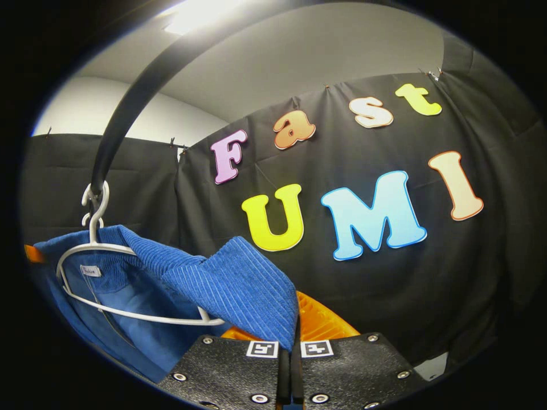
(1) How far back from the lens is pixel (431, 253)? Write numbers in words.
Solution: Eighteen inches.
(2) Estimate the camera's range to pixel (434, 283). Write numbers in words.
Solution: Sixteen inches.
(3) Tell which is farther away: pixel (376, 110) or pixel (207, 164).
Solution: Pixel (207, 164).
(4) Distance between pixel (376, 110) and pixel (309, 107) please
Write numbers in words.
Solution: Thirteen inches.
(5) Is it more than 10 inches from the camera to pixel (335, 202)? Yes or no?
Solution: Yes.
